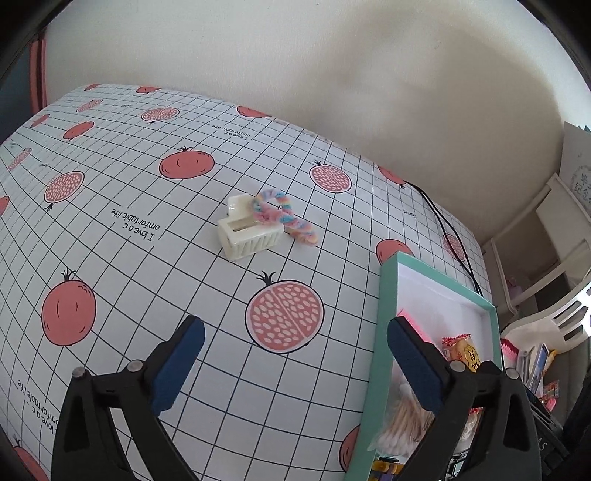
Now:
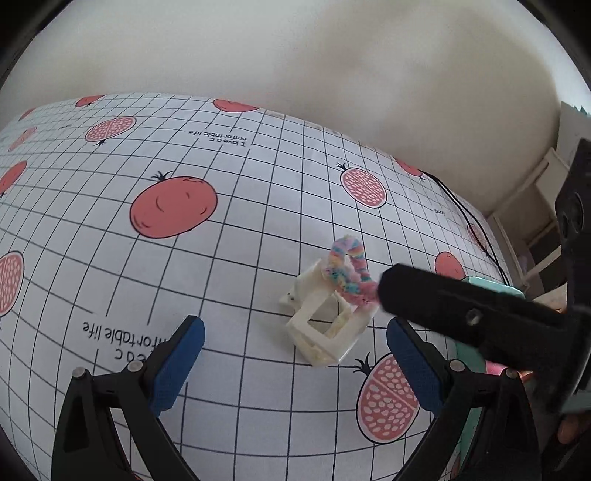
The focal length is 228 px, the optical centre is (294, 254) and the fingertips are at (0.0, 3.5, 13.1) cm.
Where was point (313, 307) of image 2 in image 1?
[234, 218]
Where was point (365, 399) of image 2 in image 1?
[258, 301]
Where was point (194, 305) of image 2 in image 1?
[176, 211]
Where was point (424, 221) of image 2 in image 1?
[384, 213]
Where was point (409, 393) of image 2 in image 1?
[304, 321]
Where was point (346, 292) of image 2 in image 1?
[254, 211]
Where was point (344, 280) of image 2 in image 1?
[256, 205]
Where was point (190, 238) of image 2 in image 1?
[189, 181]
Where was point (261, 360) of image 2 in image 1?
[199, 247]
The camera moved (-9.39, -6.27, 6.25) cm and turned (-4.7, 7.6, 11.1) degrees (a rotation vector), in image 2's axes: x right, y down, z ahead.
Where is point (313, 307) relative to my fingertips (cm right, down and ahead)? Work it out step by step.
Match in image 1: (234, 218)
Lens distortion: small
Without the rotation = (234, 218) rotated by (4.7, -7.6, -11.1) degrees = (191, 213)
Shift in x = 191 - 313 = -122 px
Pixels from centre = 191 - 294 = -103 px
Depth = (focal length * move right - pixels from centre * move ahead) / shift = (228 * (-9.39) - (-103) * 6.25) / (-122) = (-2140.92 - (-643.75)) / (-122) = -1497.17 / (-122) = 12.3 cm
Right of the camera = (x - centre x) * depth / focal length = (313 - 294) * 12.3 / 228 = 1.0 cm
Down from the camera = (y - centre y) * depth / focal length = (307 - 254) * 12.3 / 228 = 2.9 cm
From the fingertips = (right, down, depth) - fingertips = (1.0, 2.9, 12.3) - (0.0, 3.5, 13.1) = (1.0, -0.6, -0.8) cm
If I closed now, would that point be between the fingertips? yes
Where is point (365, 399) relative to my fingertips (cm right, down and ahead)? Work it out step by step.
Match in image 1: (258, 301)
Lens distortion: too large to triangulate
Estimated depth: about 12.1 cm
Right of the camera: about 4.6 cm
Down from the camera: about 9.3 cm
From the fingertips = (right, down, depth) - fingertips = (4.6, 9.3, 12.1) - (0.0, 3.5, 13.1) = (4.6, 5.8, -1.0) cm
If I closed now, would that point be between the fingertips? no
